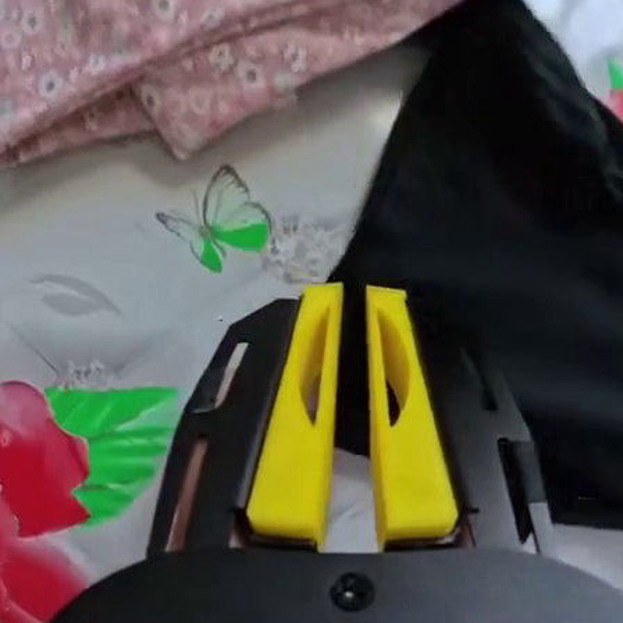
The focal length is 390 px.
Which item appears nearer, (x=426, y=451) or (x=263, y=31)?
(x=426, y=451)

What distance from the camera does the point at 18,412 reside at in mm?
160

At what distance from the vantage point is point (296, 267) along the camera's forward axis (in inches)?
7.37

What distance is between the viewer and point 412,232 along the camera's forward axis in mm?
206

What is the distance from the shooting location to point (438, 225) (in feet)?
0.687

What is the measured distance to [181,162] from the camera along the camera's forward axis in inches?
7.27

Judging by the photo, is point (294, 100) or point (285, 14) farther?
point (294, 100)

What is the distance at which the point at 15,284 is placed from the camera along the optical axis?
16.6 cm

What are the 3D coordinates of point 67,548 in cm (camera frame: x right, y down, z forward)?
(-12.5, 11.8, 15.6)

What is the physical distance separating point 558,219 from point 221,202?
206 mm

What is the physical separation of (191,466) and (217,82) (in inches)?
6.30

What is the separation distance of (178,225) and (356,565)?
6.58 inches

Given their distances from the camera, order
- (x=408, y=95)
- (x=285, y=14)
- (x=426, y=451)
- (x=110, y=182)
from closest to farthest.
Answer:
1. (x=426, y=451)
2. (x=285, y=14)
3. (x=110, y=182)
4. (x=408, y=95)

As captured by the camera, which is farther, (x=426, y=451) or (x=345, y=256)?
(x=345, y=256)

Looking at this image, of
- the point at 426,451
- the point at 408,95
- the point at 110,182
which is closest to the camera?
the point at 426,451

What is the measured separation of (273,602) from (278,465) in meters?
0.028

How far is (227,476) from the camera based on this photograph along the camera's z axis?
2.78 inches

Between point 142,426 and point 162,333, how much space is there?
44 millimetres

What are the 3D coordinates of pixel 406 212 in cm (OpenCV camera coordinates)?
(5.2, -5.5, 20.7)

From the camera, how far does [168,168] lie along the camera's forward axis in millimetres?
183

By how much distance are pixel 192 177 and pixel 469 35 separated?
0.196 meters

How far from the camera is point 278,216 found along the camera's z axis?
189mm

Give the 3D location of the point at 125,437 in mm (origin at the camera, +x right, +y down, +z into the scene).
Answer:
(-87, 58, 167)
